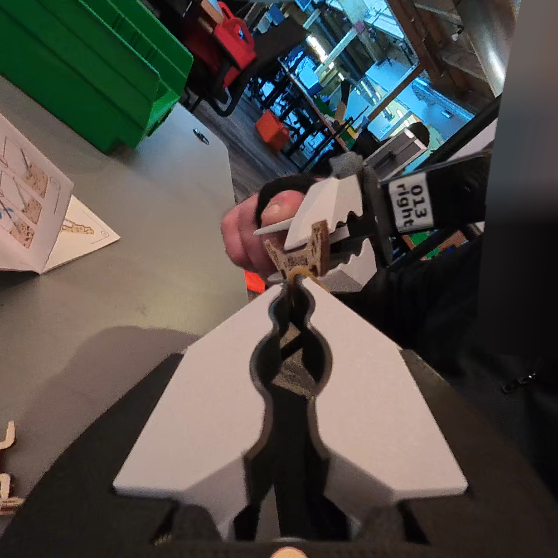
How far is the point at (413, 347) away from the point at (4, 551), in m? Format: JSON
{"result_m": 0.448}
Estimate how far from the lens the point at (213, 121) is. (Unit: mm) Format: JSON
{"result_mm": 3684}
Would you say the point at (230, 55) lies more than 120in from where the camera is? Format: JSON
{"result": false}
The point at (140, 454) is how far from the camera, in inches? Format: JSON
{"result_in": 2.6}
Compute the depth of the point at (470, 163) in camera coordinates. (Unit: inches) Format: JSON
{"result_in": 9.6}
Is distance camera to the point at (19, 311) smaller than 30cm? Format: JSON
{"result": true}
